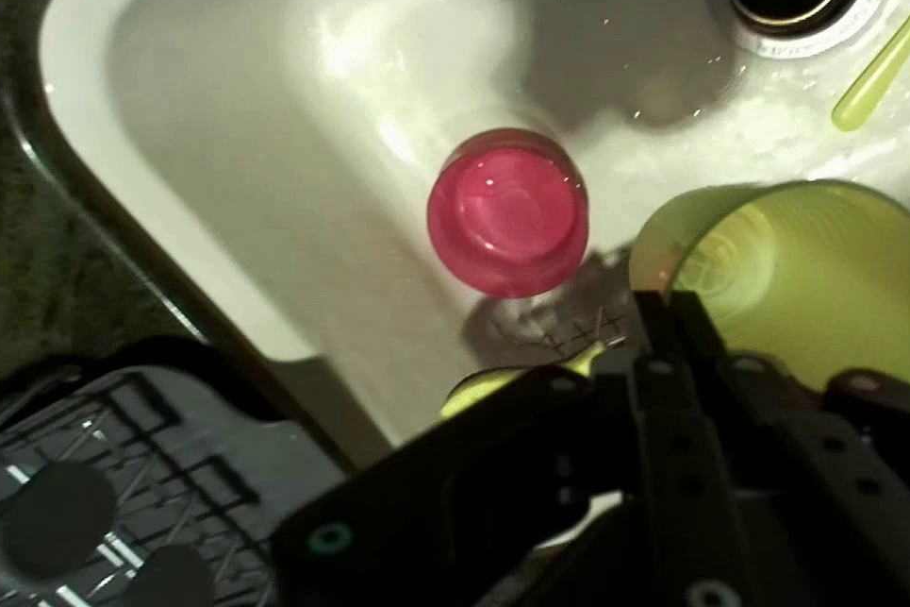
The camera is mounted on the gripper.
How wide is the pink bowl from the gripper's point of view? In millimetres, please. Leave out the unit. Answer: 124
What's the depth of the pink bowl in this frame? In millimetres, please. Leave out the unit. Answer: 544
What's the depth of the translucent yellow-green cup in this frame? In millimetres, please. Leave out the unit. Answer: 223
